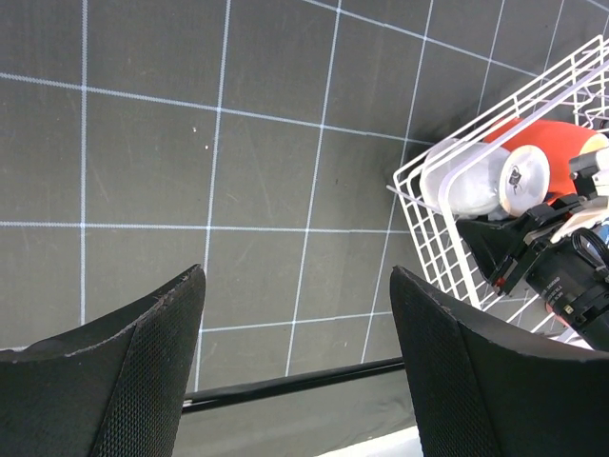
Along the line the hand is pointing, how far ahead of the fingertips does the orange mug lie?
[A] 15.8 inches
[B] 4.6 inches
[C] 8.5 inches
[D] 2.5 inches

C

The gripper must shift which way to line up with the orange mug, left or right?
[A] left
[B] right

B

